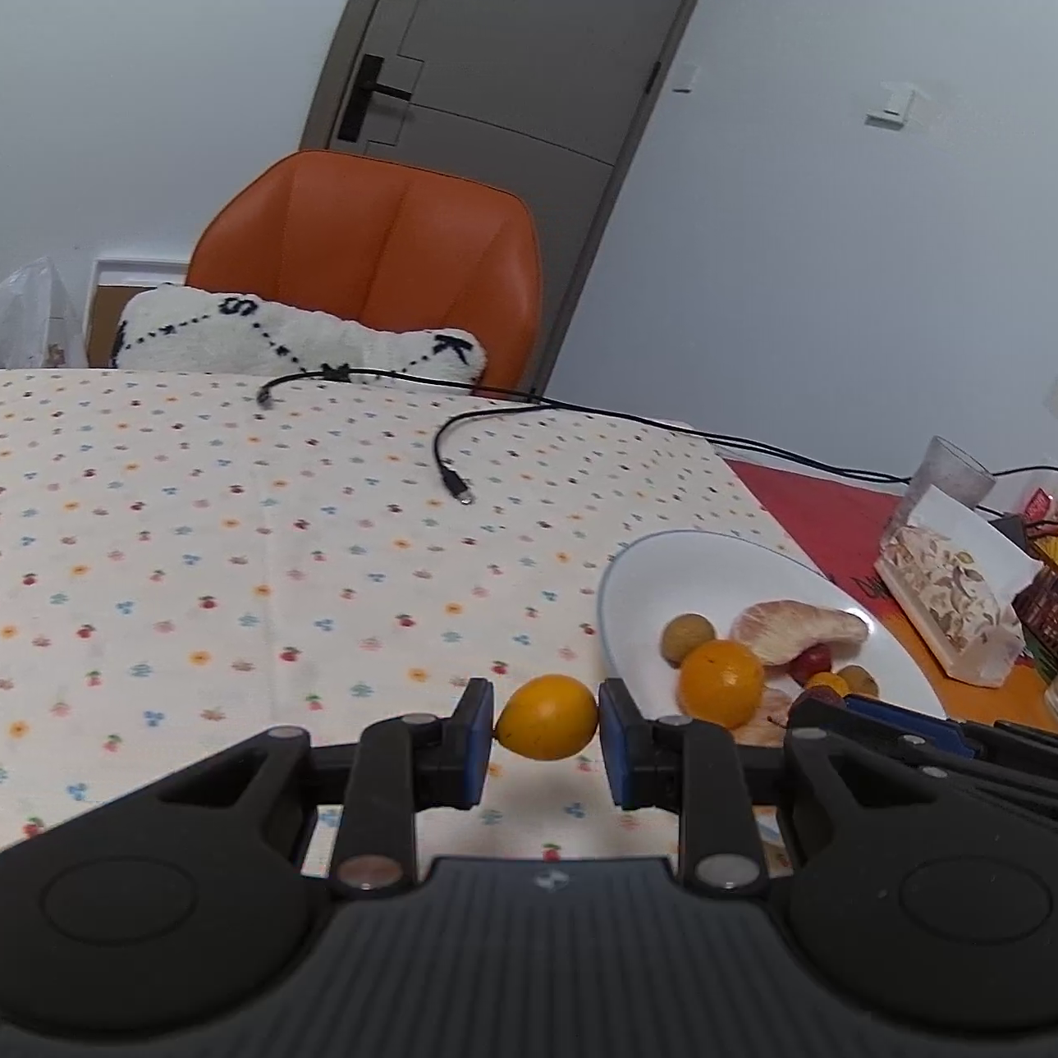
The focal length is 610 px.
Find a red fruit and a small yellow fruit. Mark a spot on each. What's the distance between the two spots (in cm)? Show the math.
Red fruit: pixel (812, 661), depth ≈ 30.1 cm
Small yellow fruit: pixel (548, 720), depth ≈ 14.5 cm
Gap across the image ≈ 14.2 cm
Depth gap = 30.1 - 14.5 = 15.6 cm
Total distance = √(gap across the image² + depth gap²) = √(14.2² + 15.6²) = 21.1 cm
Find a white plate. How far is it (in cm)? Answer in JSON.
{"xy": [671, 572], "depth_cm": 31.9}
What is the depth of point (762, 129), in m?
1.069
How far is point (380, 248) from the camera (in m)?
0.742
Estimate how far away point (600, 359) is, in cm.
164.6
